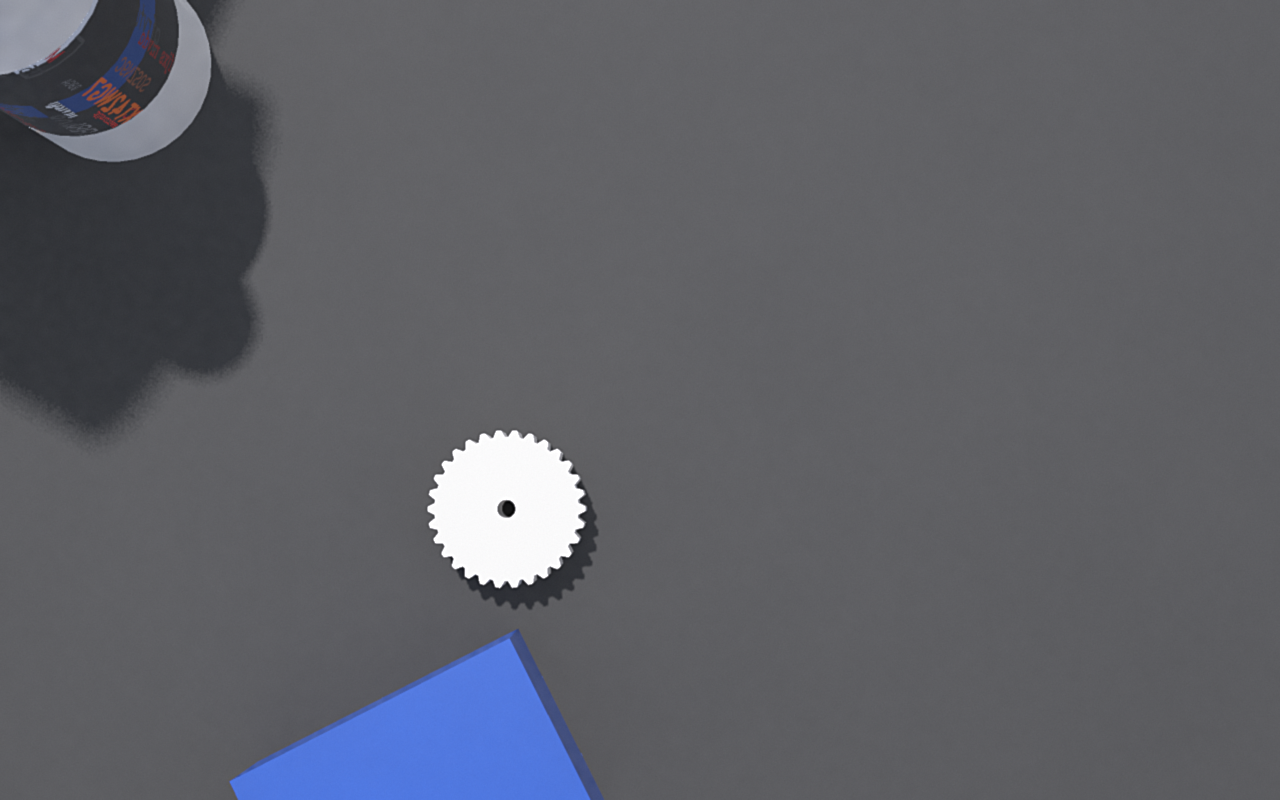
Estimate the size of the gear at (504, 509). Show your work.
Physical size ≈ 4.7 cm
Edge pixels: (428, 509), (586, 509)
Size in the image = 586 − 428 = 158 px
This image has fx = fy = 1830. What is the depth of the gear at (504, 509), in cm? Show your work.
Distance from the camera = focal length × physical size / size in the image = 1830 × 4.7 / 158 = 54.4 cm
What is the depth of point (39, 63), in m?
0.452
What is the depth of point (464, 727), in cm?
51.8
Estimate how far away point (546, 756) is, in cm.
51.8
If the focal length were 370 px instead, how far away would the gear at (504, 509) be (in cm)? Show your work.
Distance from the camera = focal length × physical size / size in the image = 370 × 4.7 / 158 = 11.0 cm
